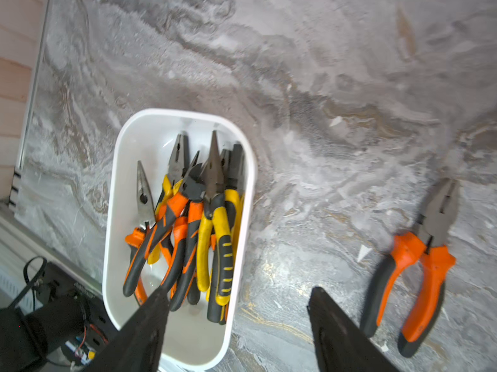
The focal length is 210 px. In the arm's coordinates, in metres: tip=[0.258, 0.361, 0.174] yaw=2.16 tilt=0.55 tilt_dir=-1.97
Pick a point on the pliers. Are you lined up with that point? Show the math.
Pliers: pixel (421, 245)
Going straight down, the gripper lands at: (286, 224)
Offset right in the image ≈ 0.125 m
Offset up in the image ≈ -0.006 m
Image right, in the arm's axes = (cos(yaw), sin(yaw)) = (cos(2.16), sin(2.16)) = (-0.556, 0.831)
Image up, in the arm's axes = (-sin(yaw), cos(yaw)) = (-0.831, -0.556)
Move = offset right × image right + offset up × image up = 0.125 × (-0.556, 0.831) + (-0.006) × (-0.831, -0.556) = (-0.065, 0.107) m
Goal = tip + move = (0.258, 0.361) + (-0.065, 0.107) = (0.193, 0.468) m
Length of the move = √((-0.065)² + 0.107²) = 0.125 m
Lined up (within 0.02 m)? 0.125 ≥ 0.02, so no
